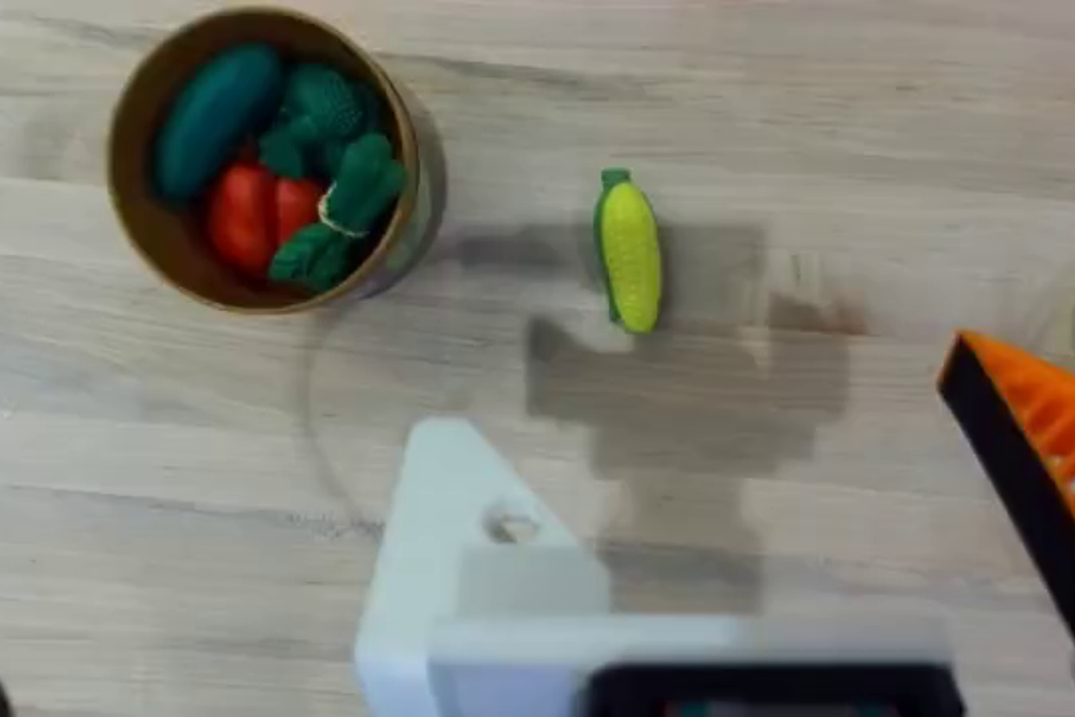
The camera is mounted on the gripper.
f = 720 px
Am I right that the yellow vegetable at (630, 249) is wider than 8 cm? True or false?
false
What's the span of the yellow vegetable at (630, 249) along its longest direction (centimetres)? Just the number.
9.3
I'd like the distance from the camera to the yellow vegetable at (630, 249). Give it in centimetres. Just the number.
40.7
